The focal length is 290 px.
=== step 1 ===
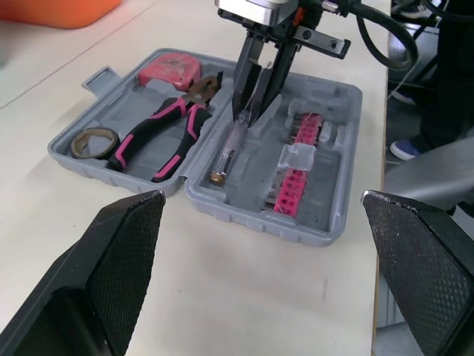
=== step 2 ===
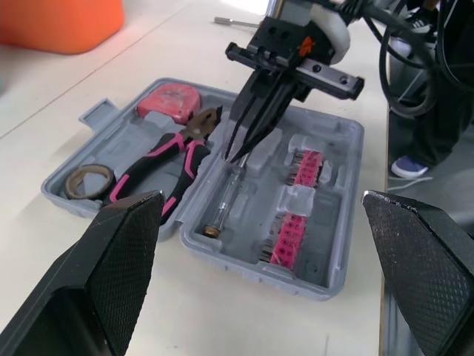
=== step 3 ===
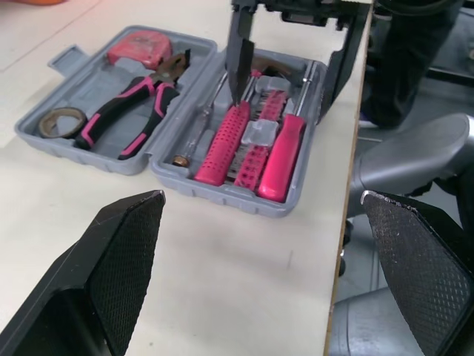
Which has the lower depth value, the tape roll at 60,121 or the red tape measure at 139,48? The tape roll.
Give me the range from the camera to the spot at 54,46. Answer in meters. About 0.345 m.
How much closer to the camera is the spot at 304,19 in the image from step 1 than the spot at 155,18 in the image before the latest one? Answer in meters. 0.315 m.
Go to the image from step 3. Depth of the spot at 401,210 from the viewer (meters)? About 0.082 m.
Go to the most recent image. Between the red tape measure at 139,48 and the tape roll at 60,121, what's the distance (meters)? About 0.121 m.
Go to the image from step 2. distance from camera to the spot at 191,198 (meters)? About 0.233 m.
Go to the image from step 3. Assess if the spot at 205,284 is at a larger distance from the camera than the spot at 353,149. No.
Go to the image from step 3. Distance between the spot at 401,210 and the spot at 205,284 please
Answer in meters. About 0.139 m.
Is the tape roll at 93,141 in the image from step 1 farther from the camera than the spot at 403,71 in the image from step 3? No.
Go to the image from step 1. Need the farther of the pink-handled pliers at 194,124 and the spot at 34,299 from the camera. The pink-handled pliers at 194,124.
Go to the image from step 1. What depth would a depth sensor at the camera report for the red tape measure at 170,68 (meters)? About 0.322 m.
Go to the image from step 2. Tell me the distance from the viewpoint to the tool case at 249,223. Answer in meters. About 0.233 m.
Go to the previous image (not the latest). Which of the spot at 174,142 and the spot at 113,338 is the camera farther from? The spot at 174,142.
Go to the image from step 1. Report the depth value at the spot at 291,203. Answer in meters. About 0.213 m.
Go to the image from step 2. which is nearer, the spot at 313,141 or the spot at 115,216 The spot at 115,216.
